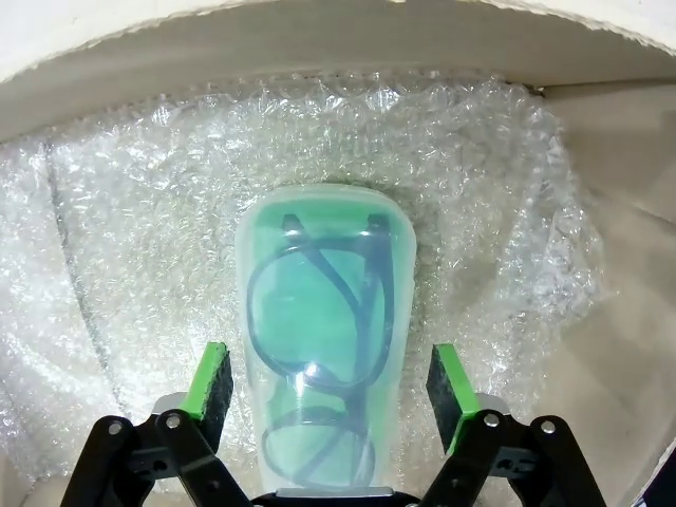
Prompt: Looking at this photo, what's the depth of the green case at (322, 317)? Report lengths in metres.
Response: About 0.127 metres

Prompt: Looking at this photo, what's the depth of the point at (183, 385)? Report lengths in metres.
Response: About 0.174 metres

Prompt: Looking at this photo, what's the depth of the point at (211, 473)? Report lengths in metres.
Response: About 0.075 metres

Prompt: Looking at this photo, what's the depth of the point at (86, 249)? Report lengths in metres.
Response: About 0.150 metres

Prompt: Looking at this photo, what's the depth of the point at (507, 442)? Report lengths in metres.
Response: About 0.087 metres

Prompt: Looking at this photo, what's the depth of the point at (183, 235)? Report lengths in metres.
Response: About 0.148 metres

